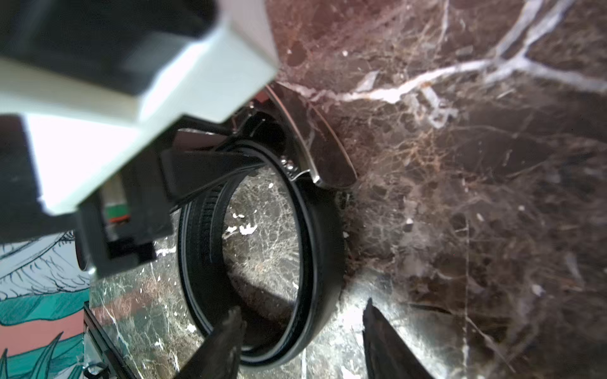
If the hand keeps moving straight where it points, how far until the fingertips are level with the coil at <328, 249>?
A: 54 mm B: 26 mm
B: 26 mm
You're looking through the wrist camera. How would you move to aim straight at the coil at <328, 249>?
right: 14 mm and up: 13 mm
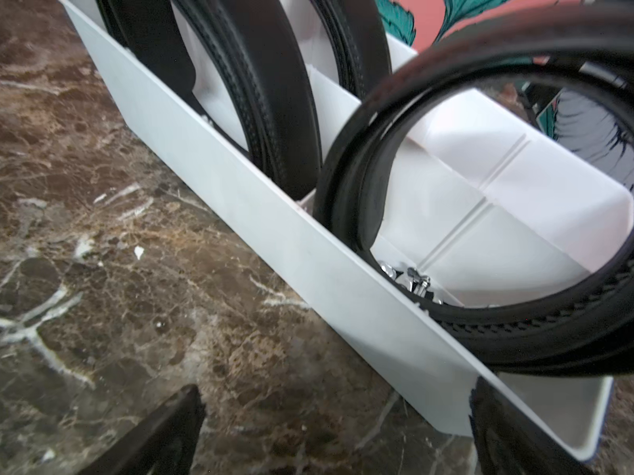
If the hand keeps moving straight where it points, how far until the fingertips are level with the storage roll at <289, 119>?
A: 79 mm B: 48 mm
A: 79 mm
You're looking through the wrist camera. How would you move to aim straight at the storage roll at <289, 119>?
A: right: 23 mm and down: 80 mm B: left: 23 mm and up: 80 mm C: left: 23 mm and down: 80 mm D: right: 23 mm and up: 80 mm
B: left: 23 mm and up: 80 mm
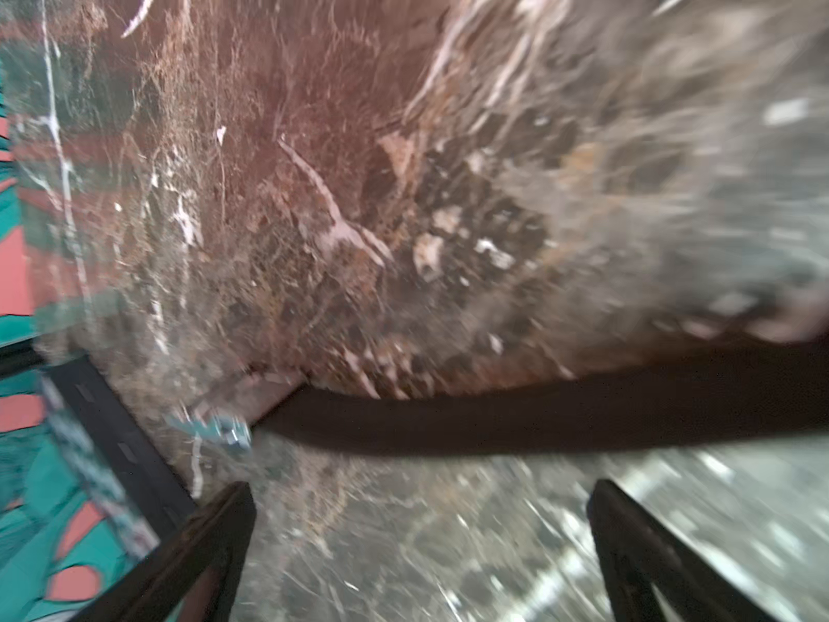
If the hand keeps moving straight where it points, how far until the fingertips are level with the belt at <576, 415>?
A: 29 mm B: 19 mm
A: 29 mm
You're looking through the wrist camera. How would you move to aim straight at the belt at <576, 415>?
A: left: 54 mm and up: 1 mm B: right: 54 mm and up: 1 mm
B: right: 54 mm and up: 1 mm
